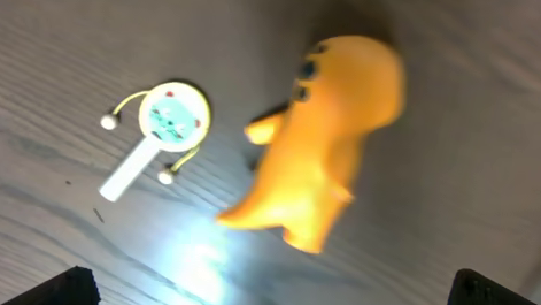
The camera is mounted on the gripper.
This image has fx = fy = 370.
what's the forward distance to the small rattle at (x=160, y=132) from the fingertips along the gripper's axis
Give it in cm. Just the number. 18.2
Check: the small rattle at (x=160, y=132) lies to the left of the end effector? Yes.
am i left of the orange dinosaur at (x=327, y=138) Yes.
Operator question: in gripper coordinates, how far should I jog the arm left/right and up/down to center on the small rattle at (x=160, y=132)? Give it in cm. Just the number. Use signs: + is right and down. (-7.8, 3.2)
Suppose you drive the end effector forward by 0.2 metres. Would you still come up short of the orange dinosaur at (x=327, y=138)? No.
